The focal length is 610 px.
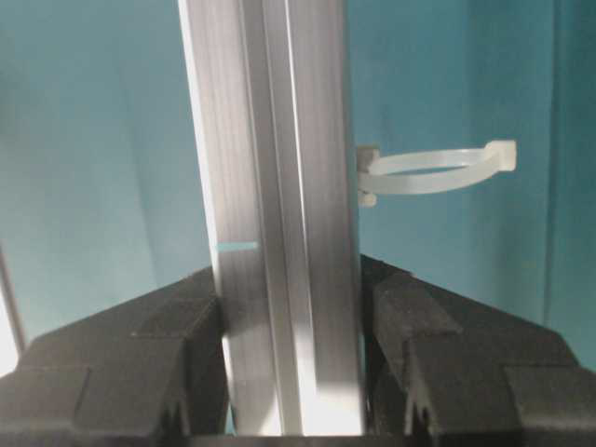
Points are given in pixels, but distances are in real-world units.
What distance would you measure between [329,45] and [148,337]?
0.064m

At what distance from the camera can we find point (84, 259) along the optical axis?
0.520 metres

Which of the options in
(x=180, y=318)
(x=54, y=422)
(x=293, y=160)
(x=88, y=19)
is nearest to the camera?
(x=54, y=422)

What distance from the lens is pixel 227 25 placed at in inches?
4.50

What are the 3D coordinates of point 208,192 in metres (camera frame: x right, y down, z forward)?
(-0.018, -0.008, 0.123)

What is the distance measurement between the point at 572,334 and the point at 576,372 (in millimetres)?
490

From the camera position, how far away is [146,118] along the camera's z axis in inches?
18.87

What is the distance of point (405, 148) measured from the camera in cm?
48.3

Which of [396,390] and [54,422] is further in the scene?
[396,390]

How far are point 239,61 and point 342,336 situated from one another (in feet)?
0.200

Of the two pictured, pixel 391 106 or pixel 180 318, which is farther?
pixel 391 106

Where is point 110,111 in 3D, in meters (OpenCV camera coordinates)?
(-0.145, -0.096, 0.479)

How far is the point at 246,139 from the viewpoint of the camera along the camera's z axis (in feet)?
0.394

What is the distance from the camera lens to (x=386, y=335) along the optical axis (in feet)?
0.351

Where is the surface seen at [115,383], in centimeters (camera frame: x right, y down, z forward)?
(-2.3, 2.0, 7.9)

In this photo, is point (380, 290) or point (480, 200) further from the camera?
point (480, 200)

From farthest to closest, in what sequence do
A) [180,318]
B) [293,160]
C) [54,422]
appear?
[293,160]
[180,318]
[54,422]

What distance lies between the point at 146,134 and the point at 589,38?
343 millimetres

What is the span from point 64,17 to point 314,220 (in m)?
0.410

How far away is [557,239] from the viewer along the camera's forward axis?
0.495 metres

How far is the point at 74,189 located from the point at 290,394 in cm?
41.3

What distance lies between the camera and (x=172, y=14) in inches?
17.91

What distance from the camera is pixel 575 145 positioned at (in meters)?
0.470
